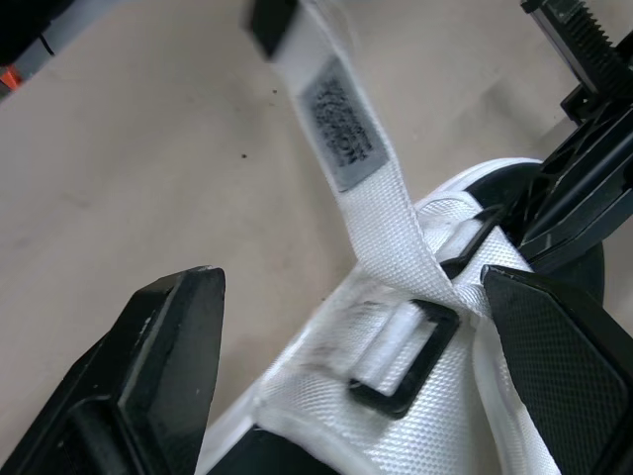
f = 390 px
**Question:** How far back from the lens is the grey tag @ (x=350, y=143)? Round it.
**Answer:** Roughly 13 centimeters.

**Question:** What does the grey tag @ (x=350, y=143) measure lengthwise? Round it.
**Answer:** It comes to about 4 centimeters.

